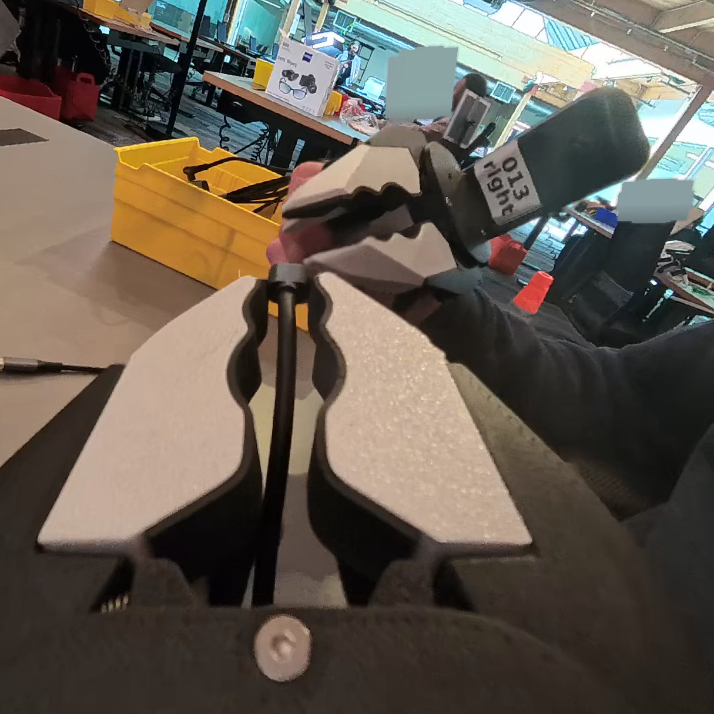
real distance the point at column 657, row 567 to the point at column 211, row 650 - 32.0 cm
lens-to-point at column 408, row 334 distance - 10.4 cm
the point at column 657, row 567 camera depth - 30.3 cm
the point at column 532, row 533 depth (from camera) - 7.0 cm
the point at column 671, row 282 depth estimate - 272.9 cm
further back: the point at column 404, row 341 or the point at column 211, row 650 - the point at column 404, row 341
